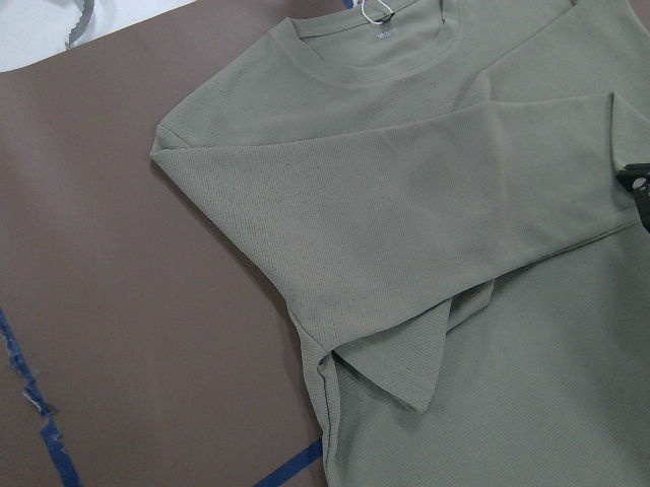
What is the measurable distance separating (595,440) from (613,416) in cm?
2.5

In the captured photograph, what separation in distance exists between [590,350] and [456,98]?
0.250 metres

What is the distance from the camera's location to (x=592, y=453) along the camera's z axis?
345mm

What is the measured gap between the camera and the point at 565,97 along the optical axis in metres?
0.464

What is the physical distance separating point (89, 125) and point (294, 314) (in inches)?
9.26

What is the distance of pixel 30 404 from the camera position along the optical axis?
31.8 cm

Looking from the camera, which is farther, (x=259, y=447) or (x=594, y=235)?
(x=594, y=235)

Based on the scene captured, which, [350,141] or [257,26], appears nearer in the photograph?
[350,141]

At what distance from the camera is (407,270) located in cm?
37.8

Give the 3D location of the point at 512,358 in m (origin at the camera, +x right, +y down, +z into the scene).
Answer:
(0.144, 0.087, 0.364)

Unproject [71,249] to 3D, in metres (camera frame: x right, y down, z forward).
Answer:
(-0.192, 0.002, 0.358)

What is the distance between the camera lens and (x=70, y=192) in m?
0.374

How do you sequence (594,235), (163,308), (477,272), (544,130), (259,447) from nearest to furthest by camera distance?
1. (259,447)
2. (163,308)
3. (477,272)
4. (594,235)
5. (544,130)

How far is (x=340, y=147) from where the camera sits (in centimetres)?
41.4

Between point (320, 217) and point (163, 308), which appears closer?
point (163, 308)

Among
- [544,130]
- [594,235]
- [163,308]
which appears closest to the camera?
[163,308]

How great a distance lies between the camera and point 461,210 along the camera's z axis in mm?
404

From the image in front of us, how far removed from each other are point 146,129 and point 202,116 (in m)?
0.048

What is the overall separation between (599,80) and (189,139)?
16.06 inches

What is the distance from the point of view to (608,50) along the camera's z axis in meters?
0.494

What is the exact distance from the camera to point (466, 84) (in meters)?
0.457

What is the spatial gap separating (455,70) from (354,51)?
10.0cm

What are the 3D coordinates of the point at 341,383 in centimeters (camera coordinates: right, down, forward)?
(1.2, 10.0, 34.6)
